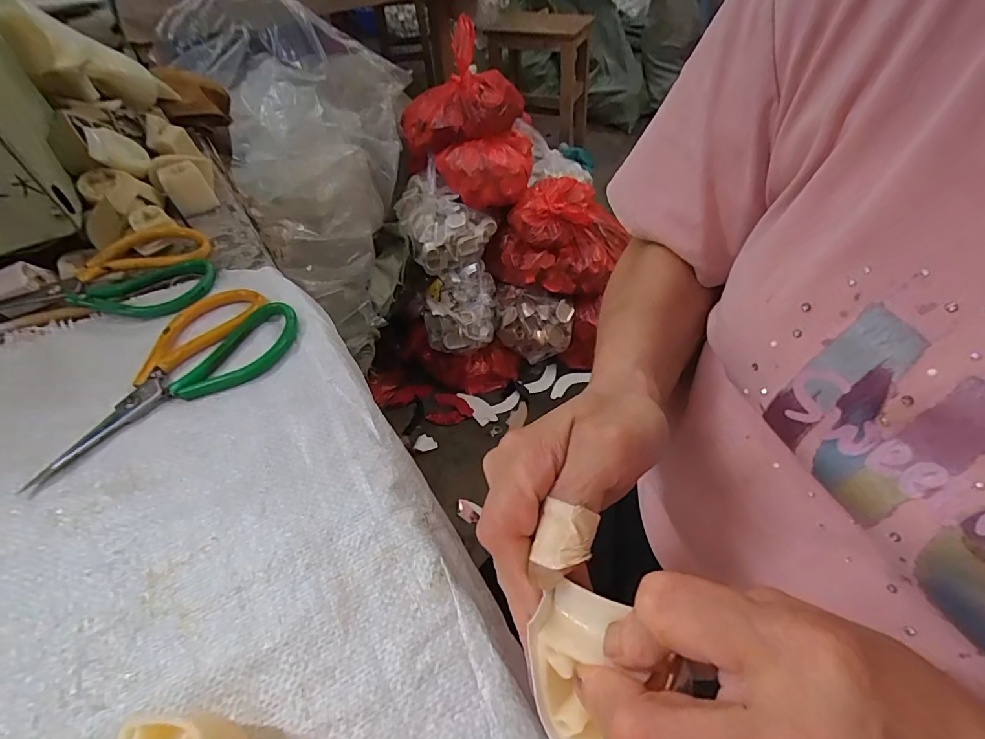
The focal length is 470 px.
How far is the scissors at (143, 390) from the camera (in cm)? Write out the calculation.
Edges: (19, 489), (289, 351)
Real size parallel to the image plane ≈ 22.3 cm
Size in pixels = √((289 − 19)² + (489 − 351)²) = 303 px
Distance from the camera = focal length × real size / size in pixels = 470 × 22.3 / 303 = 34.6 cm
